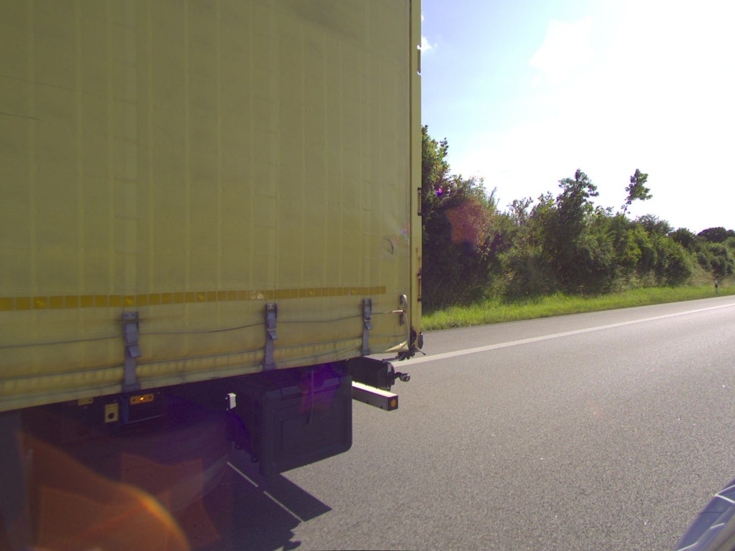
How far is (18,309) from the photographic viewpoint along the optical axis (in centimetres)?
175

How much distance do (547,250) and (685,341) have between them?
17.4m

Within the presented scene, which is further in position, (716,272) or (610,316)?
(716,272)

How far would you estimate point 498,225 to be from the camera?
2105 centimetres

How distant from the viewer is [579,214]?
25.8m

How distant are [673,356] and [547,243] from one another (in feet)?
63.7

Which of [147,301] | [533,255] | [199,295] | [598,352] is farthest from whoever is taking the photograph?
[533,255]

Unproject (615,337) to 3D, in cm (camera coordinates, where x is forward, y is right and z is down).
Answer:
(1047, 566, 135)

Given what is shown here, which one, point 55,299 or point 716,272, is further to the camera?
point 716,272

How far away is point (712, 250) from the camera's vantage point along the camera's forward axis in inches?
1845

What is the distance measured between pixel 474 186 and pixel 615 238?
49.7 ft

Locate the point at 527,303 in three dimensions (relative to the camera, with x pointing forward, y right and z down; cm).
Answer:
(1985, 692, 117)

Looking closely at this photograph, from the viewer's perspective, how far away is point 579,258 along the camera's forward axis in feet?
84.1

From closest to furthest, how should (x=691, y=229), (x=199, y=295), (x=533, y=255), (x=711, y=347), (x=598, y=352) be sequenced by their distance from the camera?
(x=199, y=295) → (x=598, y=352) → (x=711, y=347) → (x=533, y=255) → (x=691, y=229)

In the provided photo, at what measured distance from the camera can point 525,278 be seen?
22.9m

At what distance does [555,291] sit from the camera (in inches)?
917

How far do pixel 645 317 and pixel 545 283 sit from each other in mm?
8076

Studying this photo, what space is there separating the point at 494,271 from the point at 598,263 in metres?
9.56

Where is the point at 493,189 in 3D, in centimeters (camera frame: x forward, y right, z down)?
(2074, 571, -377)

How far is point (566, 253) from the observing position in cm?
2508

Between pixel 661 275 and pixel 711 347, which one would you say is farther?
pixel 661 275

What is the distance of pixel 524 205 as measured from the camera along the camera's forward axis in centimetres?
3069

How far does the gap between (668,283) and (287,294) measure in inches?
1553
